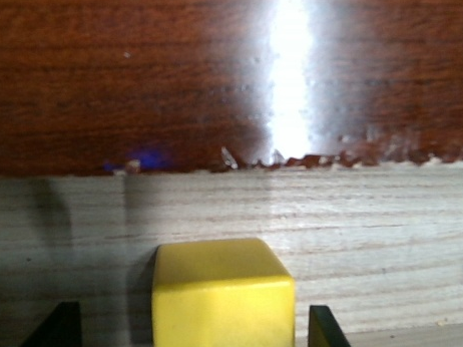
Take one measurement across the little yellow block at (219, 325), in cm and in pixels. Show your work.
Physical span: about 4.9 cm
Edge pixels: (152, 325), (294, 325)
Span in the image = 294 - 152 = 142 px
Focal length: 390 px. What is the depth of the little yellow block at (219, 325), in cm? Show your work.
Distance = focal length * physical span / span in the image = 390 * 4.9 / 142 = 13.5 cm
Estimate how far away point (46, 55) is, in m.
0.080
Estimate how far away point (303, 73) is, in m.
0.087
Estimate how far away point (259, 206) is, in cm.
17.9
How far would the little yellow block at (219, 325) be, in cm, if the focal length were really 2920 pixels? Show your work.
Distance = focal length * physical span / span in the image = 2920 * 4.9 / 142 = 100.8 cm
